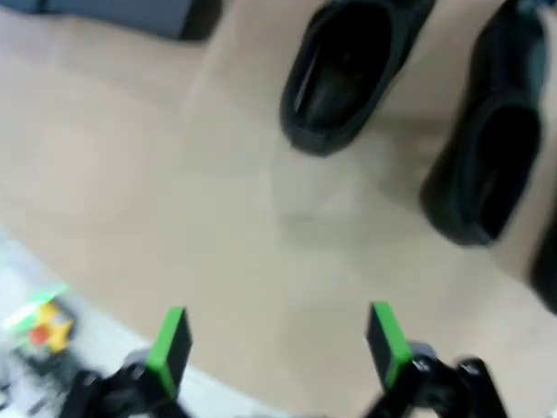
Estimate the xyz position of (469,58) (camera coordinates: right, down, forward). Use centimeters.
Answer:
(19.2, -15.1, 27.2)

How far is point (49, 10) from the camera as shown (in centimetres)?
27.3

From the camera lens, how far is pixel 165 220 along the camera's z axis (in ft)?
1.168

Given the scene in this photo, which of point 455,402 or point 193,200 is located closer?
point 455,402

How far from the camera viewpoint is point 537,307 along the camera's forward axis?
302 mm

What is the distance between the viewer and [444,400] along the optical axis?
3.22 inches

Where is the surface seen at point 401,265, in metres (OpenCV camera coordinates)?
(0.126, 0.057, 0.322)

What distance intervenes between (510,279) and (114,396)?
383 millimetres

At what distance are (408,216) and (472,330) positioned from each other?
16.4 centimetres

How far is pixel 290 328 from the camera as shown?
35.6 cm

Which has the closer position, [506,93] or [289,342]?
[506,93]

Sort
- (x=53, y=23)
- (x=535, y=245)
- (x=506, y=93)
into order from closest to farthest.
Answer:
(x=506, y=93)
(x=535, y=245)
(x=53, y=23)

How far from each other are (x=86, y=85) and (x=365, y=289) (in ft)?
1.330

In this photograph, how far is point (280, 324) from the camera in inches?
14.04

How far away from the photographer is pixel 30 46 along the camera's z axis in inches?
13.76

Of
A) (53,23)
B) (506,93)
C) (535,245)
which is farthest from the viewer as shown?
(53,23)

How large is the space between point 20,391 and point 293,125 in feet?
3.703

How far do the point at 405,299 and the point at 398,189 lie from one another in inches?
4.66

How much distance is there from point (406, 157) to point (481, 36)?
0.153 metres

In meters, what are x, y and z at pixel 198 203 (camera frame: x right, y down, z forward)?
(-0.084, -0.006, 0.346)

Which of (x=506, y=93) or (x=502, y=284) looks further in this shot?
(x=502, y=284)

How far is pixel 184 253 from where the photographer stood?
36.0 centimetres

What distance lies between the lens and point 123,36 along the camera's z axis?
32.6 centimetres
